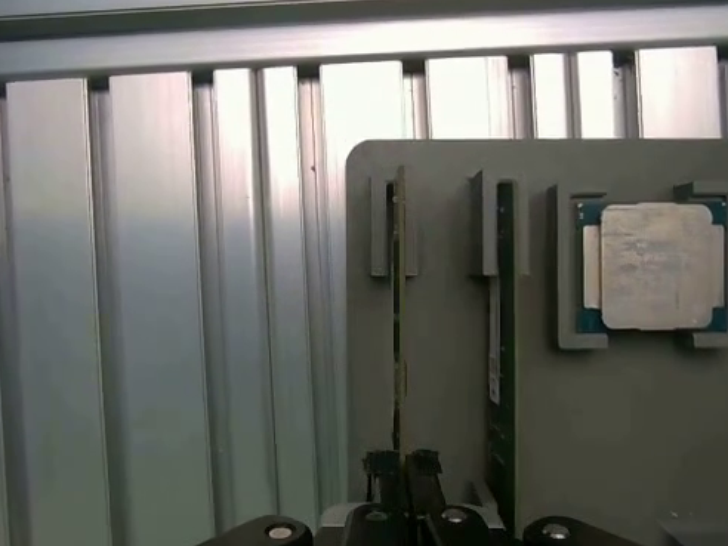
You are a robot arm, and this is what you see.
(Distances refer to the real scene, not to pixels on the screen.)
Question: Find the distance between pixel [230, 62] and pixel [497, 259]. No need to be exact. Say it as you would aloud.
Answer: Twelve centimetres

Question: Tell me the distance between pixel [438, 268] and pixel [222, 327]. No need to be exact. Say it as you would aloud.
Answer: Eight centimetres

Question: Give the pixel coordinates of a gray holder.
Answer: [607, 415]

